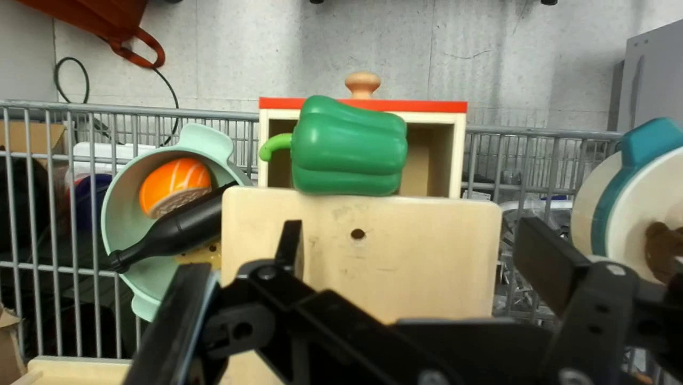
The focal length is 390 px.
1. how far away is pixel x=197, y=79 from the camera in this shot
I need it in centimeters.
102.1 cm.
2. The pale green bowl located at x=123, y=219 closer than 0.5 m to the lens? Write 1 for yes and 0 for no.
1
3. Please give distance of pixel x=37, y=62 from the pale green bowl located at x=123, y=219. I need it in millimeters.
984 mm.
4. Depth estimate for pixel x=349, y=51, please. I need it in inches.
38.5 in.
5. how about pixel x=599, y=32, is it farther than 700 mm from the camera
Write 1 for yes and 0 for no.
1
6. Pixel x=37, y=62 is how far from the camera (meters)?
0.992 m.
